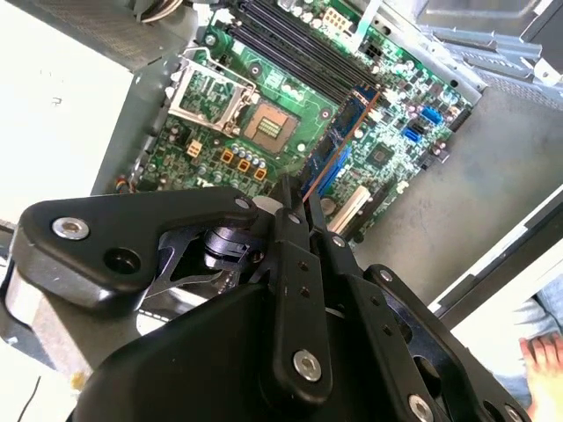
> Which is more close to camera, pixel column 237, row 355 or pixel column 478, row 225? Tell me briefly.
Pixel column 237, row 355 is the nearer one.
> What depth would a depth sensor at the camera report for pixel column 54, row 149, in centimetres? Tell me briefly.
Depth: 18.3 cm.
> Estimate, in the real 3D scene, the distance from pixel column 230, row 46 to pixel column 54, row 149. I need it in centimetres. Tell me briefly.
approx 16.9 cm
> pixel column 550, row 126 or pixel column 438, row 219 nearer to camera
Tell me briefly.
Pixel column 550, row 126 is in front.
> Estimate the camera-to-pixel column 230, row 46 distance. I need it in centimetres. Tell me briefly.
It's 29.0 cm away.
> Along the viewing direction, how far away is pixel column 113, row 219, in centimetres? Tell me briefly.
Roughly 7.7 cm.
